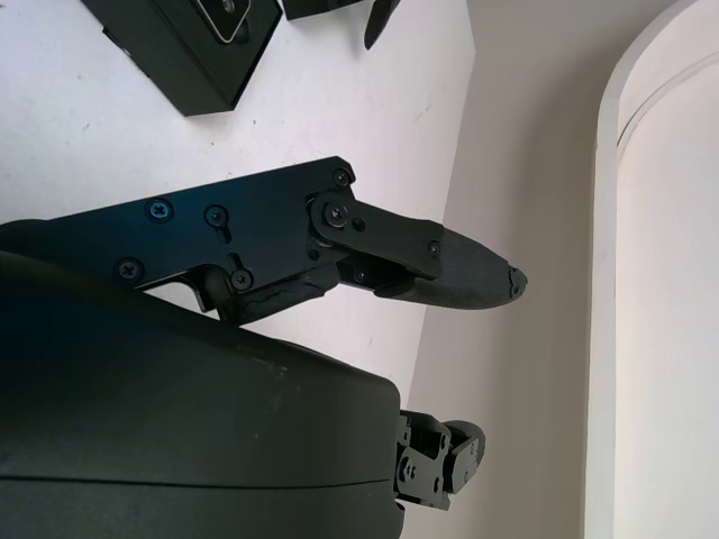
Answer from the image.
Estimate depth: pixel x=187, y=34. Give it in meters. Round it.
0.21m.
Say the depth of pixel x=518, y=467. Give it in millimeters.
599mm.
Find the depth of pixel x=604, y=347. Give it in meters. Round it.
0.53m.
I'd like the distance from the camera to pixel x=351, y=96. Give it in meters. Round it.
0.45m.
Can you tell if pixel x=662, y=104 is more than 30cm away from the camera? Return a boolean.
True
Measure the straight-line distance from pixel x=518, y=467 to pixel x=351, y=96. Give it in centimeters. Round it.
52cm.
